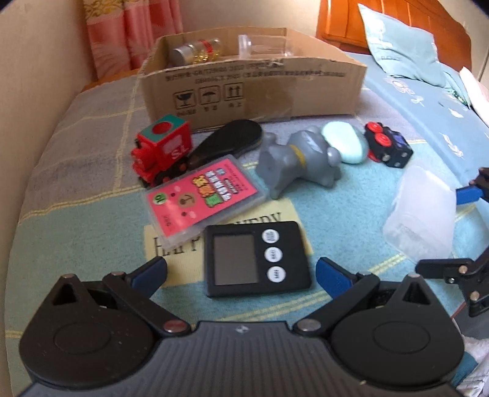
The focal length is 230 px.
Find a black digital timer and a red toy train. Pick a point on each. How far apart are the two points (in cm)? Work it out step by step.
Black digital timer: at (250, 258), depth ≈ 14.8 cm
Red toy train: at (163, 143), depth ≈ 16.1 cm
Offset in the image plane ≈ 10.4 cm
Depth offset = 16.1 − 14.8 = 1.3 cm
Distance = √(offset in the image plane² + depth offset²) = √(10.4² + 1.3²) = 10.5 cm
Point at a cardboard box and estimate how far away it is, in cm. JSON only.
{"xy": [320, 80], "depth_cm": 21.2}
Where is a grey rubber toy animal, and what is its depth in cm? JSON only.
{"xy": [308, 157], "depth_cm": 17.0}
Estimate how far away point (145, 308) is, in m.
0.07
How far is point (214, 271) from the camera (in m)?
0.14
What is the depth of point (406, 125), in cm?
27.9
